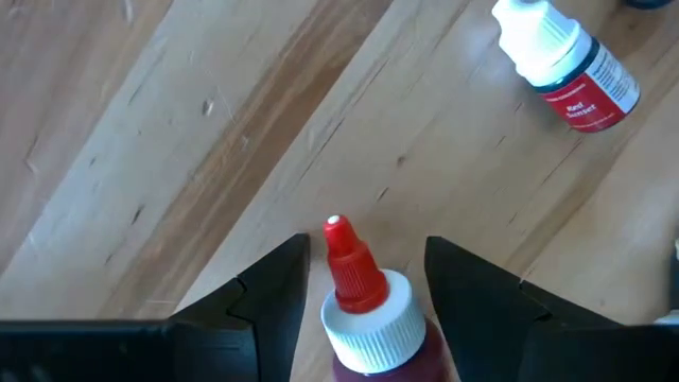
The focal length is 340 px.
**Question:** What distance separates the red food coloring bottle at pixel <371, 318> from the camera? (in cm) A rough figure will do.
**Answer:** Somewhere near 9 centimeters.

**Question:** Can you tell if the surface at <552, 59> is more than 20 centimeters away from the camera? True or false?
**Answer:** false

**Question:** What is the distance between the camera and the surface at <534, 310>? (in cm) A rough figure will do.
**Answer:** Maybe 6 centimeters.

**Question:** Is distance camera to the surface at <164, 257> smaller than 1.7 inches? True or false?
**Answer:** false

